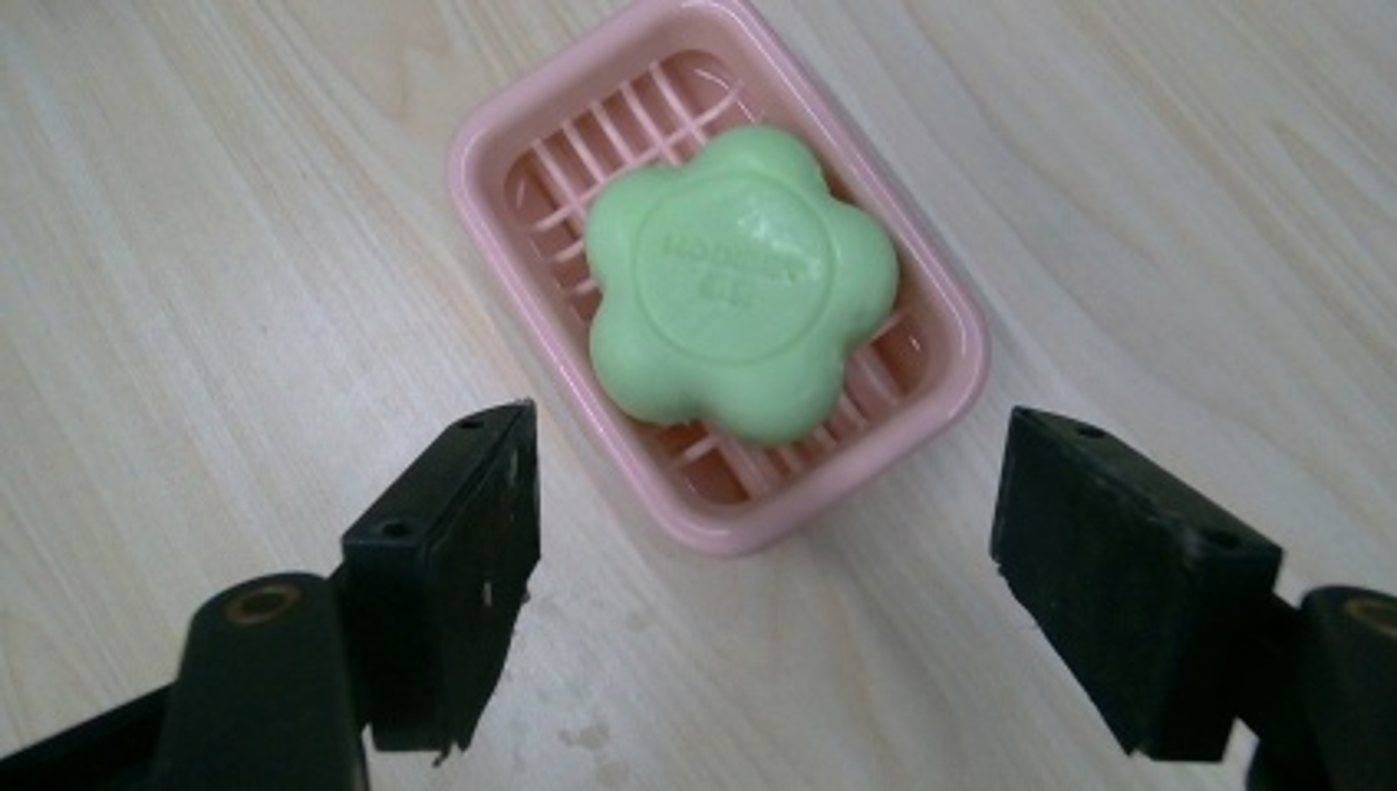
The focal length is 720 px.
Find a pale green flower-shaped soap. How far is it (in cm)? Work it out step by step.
Pixel: (742, 268)
Edge pixels: (741, 130), (741, 436)
Size in pixels = 436 − 130 = 306 px
Actual size ≈ 6.2 cm
Depth = focal length × actual size / size in pixels = 720 × 6.2 / 306 = 14.6 cm
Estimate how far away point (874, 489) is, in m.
0.183
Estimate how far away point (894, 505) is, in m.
0.182
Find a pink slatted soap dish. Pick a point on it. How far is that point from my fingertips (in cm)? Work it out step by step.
Where the fingertips would meet: at (754, 436), depth ≈ 11.2 cm
Pink slatted soap dish: at (680, 74), depth ≈ 17.6 cm
Ahead = object depth − fingertip depth = 17.6 − 11.2 = 6.4 cm
Right of the fingertips ≈ -1.3 cm
Down from the fingertips ≈ -8.6 cm
Straight-line distance = √(ahead² + right² + down²) = √(6.4² + (-1.3)² + (-8.6)²) = 10.8 cm
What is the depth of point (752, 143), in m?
0.144
